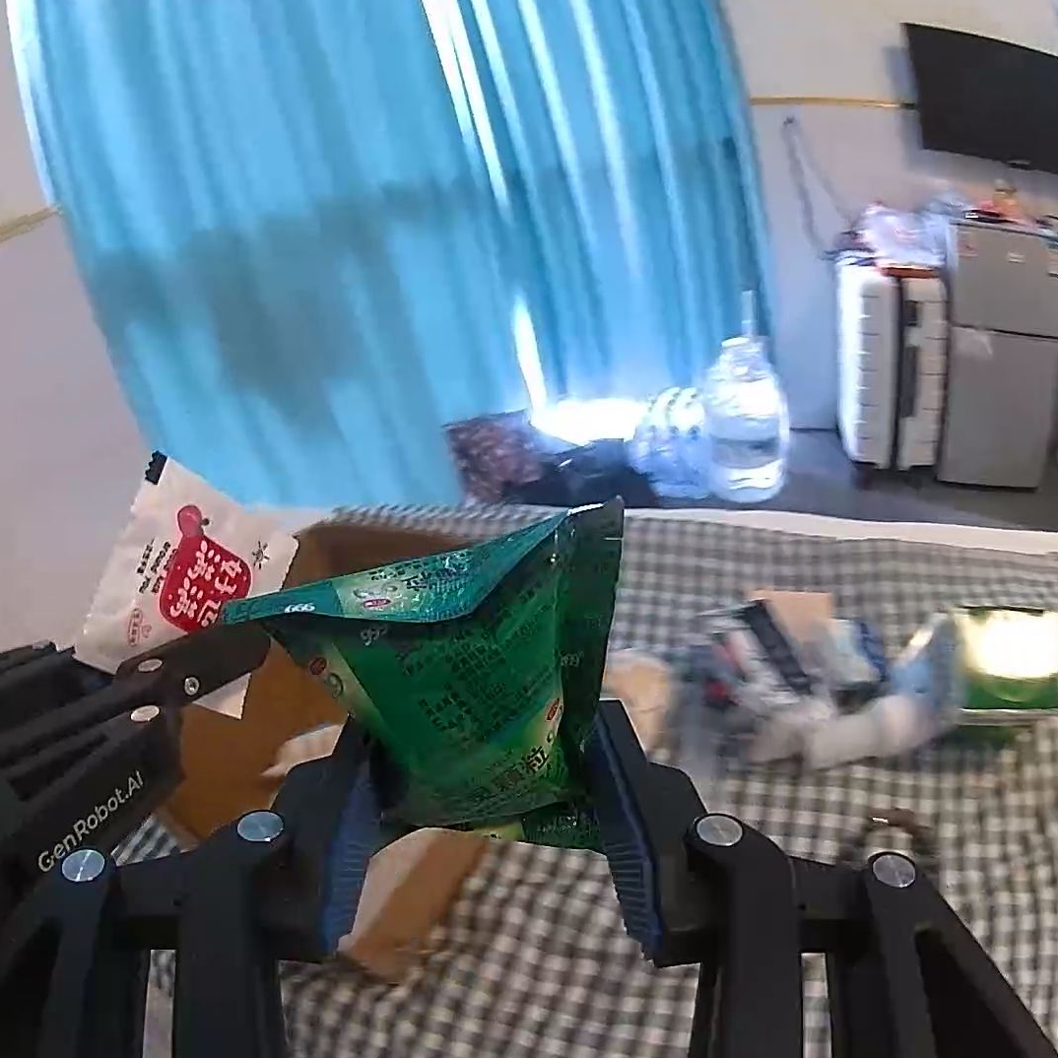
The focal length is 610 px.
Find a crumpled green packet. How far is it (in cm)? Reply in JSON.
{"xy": [481, 654], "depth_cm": 8.6}
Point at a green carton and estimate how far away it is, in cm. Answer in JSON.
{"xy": [1003, 664], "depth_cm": 27.7}
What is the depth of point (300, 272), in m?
1.102
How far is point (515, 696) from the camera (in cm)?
8.9
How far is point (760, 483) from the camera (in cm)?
155.9
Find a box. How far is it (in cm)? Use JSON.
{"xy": [253, 736], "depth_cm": 45.0}
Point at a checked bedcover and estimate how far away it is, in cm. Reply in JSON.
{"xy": [794, 801], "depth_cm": 34.1}
